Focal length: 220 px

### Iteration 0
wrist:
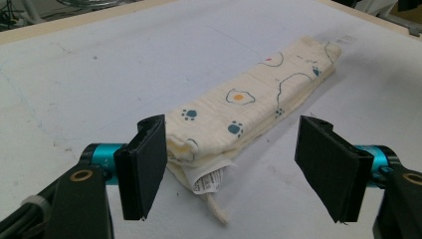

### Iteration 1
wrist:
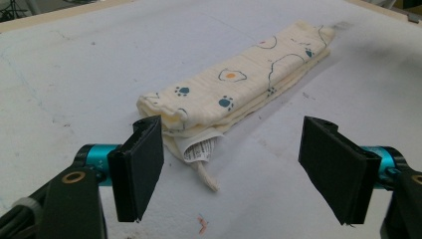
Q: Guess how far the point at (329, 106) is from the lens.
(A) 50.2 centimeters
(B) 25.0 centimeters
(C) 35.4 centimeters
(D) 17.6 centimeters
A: (B)
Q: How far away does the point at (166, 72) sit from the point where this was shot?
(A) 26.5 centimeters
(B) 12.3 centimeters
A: (A)
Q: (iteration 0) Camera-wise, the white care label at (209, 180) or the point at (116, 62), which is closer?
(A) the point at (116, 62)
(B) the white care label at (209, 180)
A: (B)
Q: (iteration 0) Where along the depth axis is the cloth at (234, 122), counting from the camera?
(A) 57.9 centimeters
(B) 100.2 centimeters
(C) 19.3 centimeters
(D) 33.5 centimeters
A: (C)
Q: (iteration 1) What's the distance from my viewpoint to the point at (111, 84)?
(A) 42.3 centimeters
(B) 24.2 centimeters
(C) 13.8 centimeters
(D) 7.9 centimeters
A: (B)
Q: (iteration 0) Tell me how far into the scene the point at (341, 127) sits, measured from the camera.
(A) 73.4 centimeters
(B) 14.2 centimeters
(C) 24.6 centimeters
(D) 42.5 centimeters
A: (C)
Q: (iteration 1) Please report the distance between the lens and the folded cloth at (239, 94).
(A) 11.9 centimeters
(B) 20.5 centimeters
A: (B)
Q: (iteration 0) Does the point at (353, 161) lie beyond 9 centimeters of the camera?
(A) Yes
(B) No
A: (B)
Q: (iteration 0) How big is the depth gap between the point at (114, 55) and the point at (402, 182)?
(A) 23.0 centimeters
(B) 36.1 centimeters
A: (A)
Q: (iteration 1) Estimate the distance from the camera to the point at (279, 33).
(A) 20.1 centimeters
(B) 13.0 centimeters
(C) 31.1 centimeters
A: (C)
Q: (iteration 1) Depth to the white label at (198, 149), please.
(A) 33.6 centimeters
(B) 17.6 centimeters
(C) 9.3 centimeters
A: (B)
